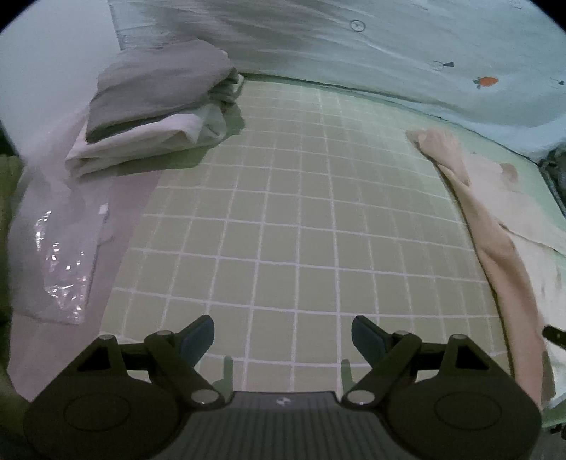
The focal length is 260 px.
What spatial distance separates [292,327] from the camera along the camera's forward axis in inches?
8.51

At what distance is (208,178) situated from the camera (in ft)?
0.997

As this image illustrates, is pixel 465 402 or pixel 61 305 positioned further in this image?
pixel 61 305

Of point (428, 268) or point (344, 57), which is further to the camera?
point (344, 57)

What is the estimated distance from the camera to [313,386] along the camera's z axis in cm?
19.0

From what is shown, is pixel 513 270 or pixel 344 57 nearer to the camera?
pixel 513 270

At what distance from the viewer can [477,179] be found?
0.394 metres

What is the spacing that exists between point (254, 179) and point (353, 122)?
9.87 inches

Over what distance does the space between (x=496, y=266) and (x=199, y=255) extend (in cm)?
36.8

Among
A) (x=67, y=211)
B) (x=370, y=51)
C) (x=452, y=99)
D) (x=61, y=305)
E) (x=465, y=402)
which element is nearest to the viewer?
(x=465, y=402)

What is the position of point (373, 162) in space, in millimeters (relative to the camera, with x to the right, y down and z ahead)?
(129, -139, 358)

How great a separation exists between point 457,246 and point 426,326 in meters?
0.130

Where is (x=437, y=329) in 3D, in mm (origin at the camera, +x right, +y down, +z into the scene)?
(150, 72, 226)

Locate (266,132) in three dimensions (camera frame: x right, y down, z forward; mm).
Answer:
(-31, -189, 371)

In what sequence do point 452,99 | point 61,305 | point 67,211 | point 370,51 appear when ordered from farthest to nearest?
point 452,99, point 370,51, point 67,211, point 61,305

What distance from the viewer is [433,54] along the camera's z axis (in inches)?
13.98

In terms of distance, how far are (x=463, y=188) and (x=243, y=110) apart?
0.390 m

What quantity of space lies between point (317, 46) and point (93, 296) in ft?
1.828

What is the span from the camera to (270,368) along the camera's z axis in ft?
0.642

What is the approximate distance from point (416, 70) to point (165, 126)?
50.4 cm

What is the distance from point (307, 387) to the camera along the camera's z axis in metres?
0.189

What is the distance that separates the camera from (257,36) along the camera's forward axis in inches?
15.34

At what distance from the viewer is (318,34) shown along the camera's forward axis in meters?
0.373
